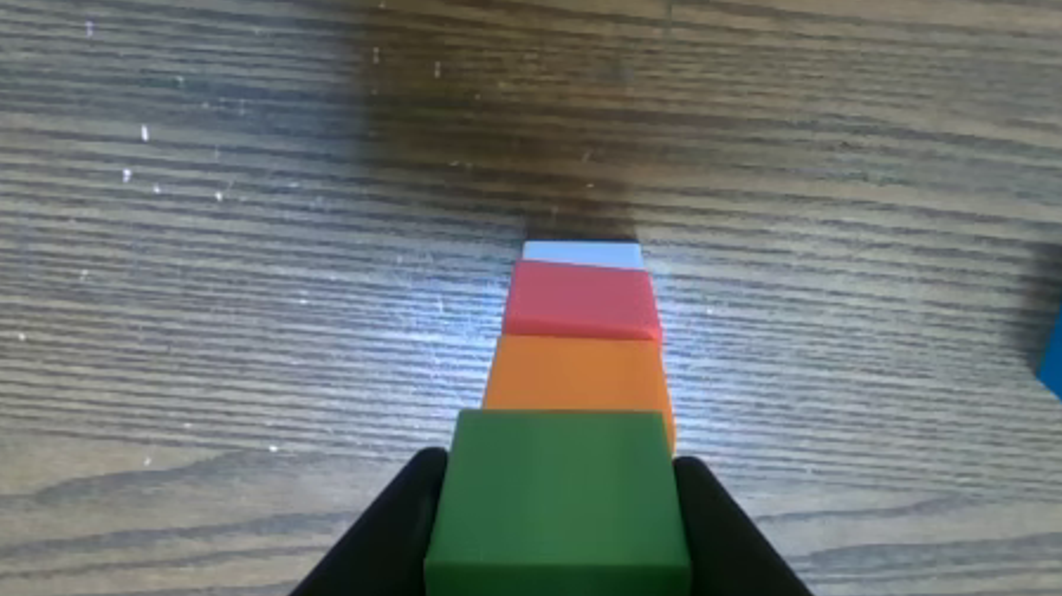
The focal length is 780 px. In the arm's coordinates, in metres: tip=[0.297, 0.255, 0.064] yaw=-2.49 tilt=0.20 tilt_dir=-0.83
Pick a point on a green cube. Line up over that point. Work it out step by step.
Green cube: pixel (554, 554)
Going straight down, the gripper lands at: (557, 493)
Error right in the image ≈ 0.000 m
Error up in the image ≈ 0.008 m, after correcting for the viewing angle (in raw pixels, the point is below the landing spot)
Image right, in the arm's axes = (cos(yaw), sin(yaw)) = (cos(-2.49), sin(-2.49)) = (-0.795, -0.606)
Image up, in the arm's axes = (-sin(yaw), cos(yaw)) = (0.606, -0.795)
Move = error right * image right + error up * image up = 0.000 * (-0.795, -0.606) + 0.008 * (0.606, -0.795) = (0.005, -0.006) m
Goal = tip + move = (0.297, 0.255) + (0.005, -0.006) = (0.302, 0.249) m
Length of the move = sqrt(0.005^2 + (-0.006)^2) = 0.008 m
Lined up to begin with (within 0.02 m)? 0.008 < 0.02, so yes
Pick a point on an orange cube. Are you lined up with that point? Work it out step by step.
Orange cube: pixel (554, 374)
Going straight down, the gripper lands at: (557, 493)
Error right in the image ≈ -0.001 m
Error up in the image ≈ 0.010 m
Image right, in the arm's axes = (cos(yaw), sin(yaw)) = (cos(-2.49), sin(-2.49)) = (-0.795, -0.606)
Image up, in the arm's axes = (-sin(yaw), cos(yaw)) = (0.606, -0.795)
Move = error right * image right + error up * image up = -0.001 * (-0.795, -0.606) + 0.010 * (0.606, -0.795) = (0.007, -0.007) m
Goal = tip + move = (0.297, 0.255) + (0.007, -0.007) = (0.304, 0.248) m
Length of the move = sqrt(0.007^2 + (-0.007)^2) = 0.010 m
Lined up (within 0.02 m)? 0.010 < 0.02, so yes
